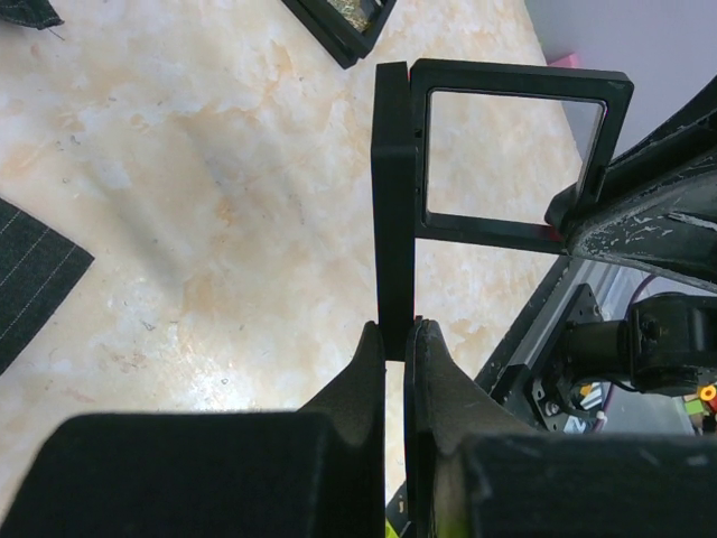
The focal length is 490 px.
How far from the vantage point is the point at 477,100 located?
1.538 feet

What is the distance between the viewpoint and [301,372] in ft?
0.93

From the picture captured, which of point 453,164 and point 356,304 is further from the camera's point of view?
point 453,164

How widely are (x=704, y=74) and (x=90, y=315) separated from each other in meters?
0.70

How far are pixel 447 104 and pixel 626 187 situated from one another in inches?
11.41

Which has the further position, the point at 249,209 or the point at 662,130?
the point at 249,209

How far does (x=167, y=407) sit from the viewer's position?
0.23 m

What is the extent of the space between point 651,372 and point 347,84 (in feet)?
1.16

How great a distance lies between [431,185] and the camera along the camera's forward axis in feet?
1.30

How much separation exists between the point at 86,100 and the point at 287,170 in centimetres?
10.7

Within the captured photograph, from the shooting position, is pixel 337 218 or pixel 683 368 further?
pixel 683 368

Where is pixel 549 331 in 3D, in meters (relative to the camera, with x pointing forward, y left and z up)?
(0.479, -0.196, -0.064)

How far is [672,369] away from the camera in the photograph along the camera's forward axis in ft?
1.27

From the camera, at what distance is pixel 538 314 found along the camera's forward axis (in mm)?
488

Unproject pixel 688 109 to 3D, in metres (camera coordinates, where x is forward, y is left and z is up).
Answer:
(0.173, -0.127, 0.061)

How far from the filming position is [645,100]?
61.6 cm

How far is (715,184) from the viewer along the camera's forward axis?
0.15 metres

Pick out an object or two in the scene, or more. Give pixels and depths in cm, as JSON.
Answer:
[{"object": "box", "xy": [392, 203], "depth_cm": 10.6}]
